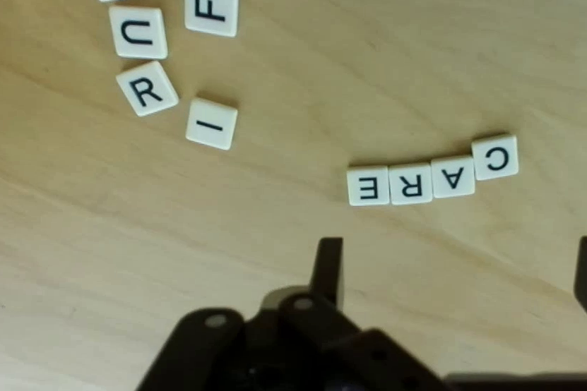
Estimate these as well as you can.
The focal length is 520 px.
(1) Looking at the handiest letter block seen at <136, 22>, how wide is it?
Solution: 20 mm
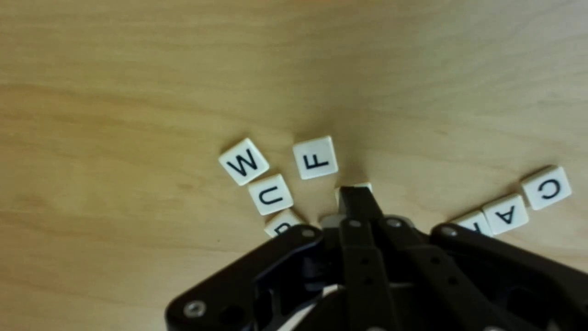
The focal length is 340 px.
(2) Looking at the tile seen at <315, 157>, how wide is it?
Solution: 19 mm
